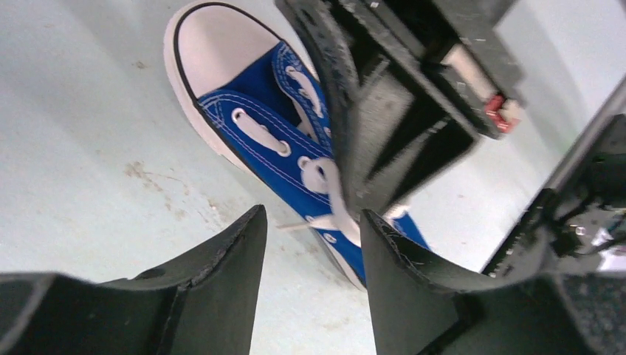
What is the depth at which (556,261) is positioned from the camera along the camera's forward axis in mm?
347

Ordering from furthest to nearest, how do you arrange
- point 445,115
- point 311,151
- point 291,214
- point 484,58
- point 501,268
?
1. point 501,268
2. point 291,214
3. point 311,151
4. point 445,115
5. point 484,58

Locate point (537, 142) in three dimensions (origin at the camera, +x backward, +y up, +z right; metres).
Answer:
(-0.355, 0.041, 0.252)

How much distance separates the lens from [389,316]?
89 millimetres

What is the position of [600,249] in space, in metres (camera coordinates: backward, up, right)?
(-0.372, -0.084, 0.338)

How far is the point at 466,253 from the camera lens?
0.307 metres

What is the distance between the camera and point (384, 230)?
0.368 feet

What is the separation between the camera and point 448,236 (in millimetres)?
300

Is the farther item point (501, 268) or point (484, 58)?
point (501, 268)

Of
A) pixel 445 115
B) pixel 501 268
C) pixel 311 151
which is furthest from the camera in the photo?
pixel 501 268

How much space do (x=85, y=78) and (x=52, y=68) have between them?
0.058 feet

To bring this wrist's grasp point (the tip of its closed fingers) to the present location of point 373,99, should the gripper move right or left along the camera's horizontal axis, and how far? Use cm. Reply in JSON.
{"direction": "right", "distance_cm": 2.6}

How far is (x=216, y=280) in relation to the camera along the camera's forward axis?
7.5cm

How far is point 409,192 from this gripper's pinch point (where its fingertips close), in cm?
5.1

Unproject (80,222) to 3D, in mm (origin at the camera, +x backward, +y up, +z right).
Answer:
(-195, -27, -146)

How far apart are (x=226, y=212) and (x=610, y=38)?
0.539 meters

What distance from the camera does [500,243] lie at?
1.064 feet

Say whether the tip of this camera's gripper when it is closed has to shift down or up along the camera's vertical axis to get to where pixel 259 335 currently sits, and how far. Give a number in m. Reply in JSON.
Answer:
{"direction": "down", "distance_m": 0.097}

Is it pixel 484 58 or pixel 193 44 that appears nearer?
pixel 484 58

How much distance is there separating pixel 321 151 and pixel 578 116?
0.379 m

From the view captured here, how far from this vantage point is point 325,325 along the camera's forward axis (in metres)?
0.250

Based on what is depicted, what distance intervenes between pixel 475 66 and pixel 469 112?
19 millimetres

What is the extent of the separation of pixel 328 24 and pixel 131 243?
0.607 feet

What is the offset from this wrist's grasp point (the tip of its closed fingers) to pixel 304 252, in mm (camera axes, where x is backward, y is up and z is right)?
(-98, -40, -6)

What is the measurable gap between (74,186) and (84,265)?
1.96 inches

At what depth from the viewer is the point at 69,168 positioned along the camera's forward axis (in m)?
0.194

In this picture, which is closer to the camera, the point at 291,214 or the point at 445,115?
the point at 445,115
